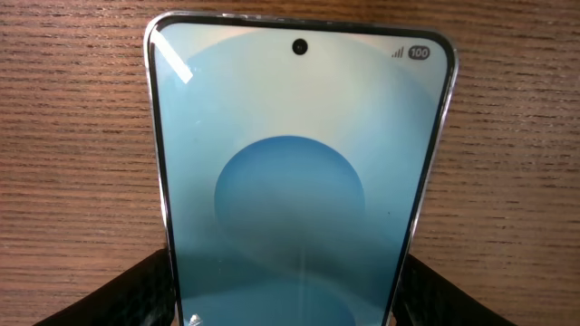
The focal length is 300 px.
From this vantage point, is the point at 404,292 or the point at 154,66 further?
the point at 404,292

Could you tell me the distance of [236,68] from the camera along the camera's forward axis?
6.7 cm

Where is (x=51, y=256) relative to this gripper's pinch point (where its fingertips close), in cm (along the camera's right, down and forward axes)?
(-8.1, -0.2, 0.4)

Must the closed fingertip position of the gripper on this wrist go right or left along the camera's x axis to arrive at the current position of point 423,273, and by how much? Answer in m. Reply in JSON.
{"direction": "right", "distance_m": 0.038}

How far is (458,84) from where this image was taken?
0.253 feet

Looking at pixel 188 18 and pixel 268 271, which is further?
pixel 268 271

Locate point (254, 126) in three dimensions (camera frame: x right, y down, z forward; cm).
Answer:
(-0.9, -0.9, 7.2)

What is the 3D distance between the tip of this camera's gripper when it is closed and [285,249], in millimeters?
12

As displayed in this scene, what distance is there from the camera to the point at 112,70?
7.6 centimetres

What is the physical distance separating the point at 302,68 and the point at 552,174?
8.2 centimetres

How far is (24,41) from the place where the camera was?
73mm

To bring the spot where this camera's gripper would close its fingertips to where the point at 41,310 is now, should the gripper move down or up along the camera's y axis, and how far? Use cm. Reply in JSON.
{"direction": "down", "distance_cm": 2.1}

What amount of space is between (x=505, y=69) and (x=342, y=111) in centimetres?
4.6

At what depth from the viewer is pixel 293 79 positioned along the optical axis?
68 millimetres

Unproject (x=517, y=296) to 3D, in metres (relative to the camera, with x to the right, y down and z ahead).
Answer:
(0.082, 0.048, 0.106)

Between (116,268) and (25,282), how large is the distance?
0.034m

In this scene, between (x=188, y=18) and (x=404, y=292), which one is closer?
(x=188, y=18)

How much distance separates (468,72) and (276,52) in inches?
1.99

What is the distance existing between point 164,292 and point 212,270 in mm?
18

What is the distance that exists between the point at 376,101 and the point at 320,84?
0.014 meters

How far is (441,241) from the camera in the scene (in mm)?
96

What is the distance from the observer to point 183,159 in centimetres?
7.6

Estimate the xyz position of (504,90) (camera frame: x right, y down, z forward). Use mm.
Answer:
(57, -20, 78)

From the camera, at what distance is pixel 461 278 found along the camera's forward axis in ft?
0.336

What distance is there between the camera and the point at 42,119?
0.081 meters
